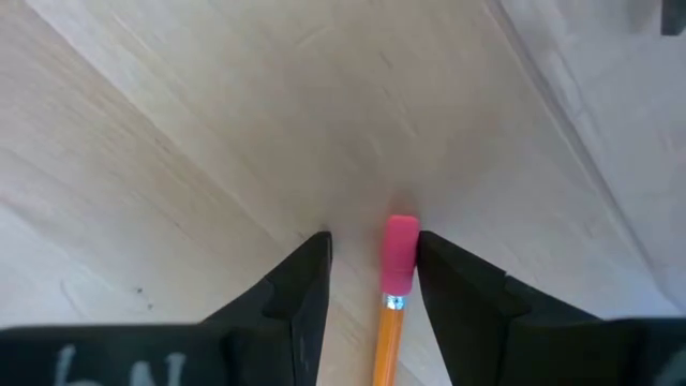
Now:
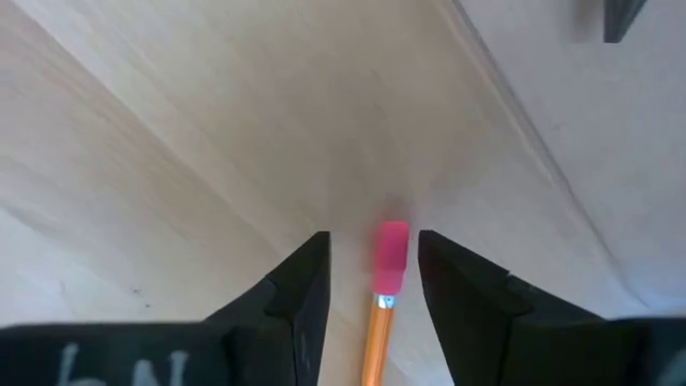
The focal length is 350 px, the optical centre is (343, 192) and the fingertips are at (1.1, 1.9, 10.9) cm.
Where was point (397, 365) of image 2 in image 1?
[409, 369]
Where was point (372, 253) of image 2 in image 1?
[381, 250]
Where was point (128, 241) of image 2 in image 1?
[129, 238]
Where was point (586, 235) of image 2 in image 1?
[622, 232]
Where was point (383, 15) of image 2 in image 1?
out of view
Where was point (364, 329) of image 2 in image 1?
[375, 330]
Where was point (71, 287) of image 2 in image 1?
[72, 287]
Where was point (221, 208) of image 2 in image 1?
[224, 203]
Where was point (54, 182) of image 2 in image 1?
[53, 177]
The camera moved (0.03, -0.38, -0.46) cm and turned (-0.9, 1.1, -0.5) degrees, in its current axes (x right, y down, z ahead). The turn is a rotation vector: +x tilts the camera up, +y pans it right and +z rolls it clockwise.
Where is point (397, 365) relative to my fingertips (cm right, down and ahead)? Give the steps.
Same point in image 1: (409, 369)
Lens distortion: small
Corrected for the turn = (409, 369) rotated by (0.9, -1.1, 0.5) degrees = (400, 362)
Disparity in x = 400 - 397 = 3 px, too small to triangulate
Depth: about 14.6 cm
Right of the camera = (x - centre x) * depth / focal length = (397 - 343) * 14.6 / 350 = 2.3 cm
Down from the camera = (y - centre y) * depth / focal length = (365 - 192) * 14.6 / 350 = 7.2 cm
Offset = (right, down, depth) - fingertips = (2.3, 7.2, 14.6) - (1.1, 1.9, 10.9) = (1.2, 5.3, 3.7) cm
Between the fingers? no
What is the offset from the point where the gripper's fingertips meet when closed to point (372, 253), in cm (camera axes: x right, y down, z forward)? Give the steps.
Same point in image 1: (381, 250)
Lens distortion: small
Corrected for the turn = (381, 250) rotated by (0.9, -1.1, 0.5) degrees = (374, 245)
Disparity in y = 245 - 253 = -8 px, too small to triangulate
Depth: about 12.3 cm
Right of the camera = (x - centre x) * depth / focal length = (372 - 343) * 12.3 / 350 = 1.0 cm
Down from the camera = (y - centre y) * depth / focal length = (253 - 192) * 12.3 / 350 = 2.1 cm
Offset = (right, down, depth) - fingertips = (1.0, 2.1, 12.3) - (1.1, 1.9, 10.9) = (-0.1, 0.2, 1.4) cm
Between the fingers? maybe
